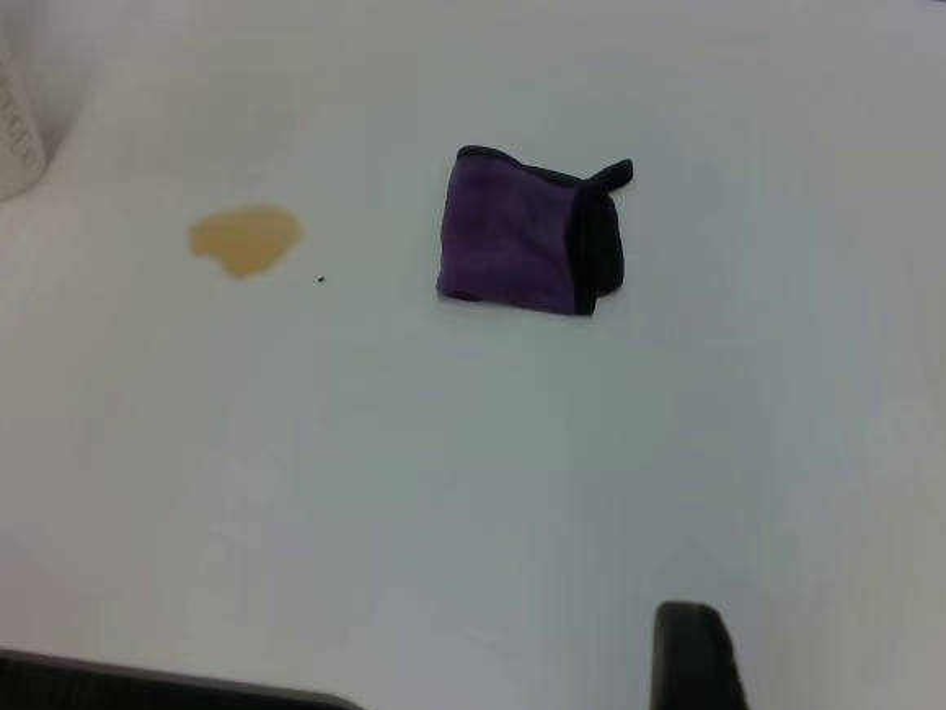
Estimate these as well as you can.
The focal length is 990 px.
Seen from the camera, the stain at x=248, y=240 lies at a depth of 614mm.
The real width of the stain at x=248, y=240 is roughly 65mm.
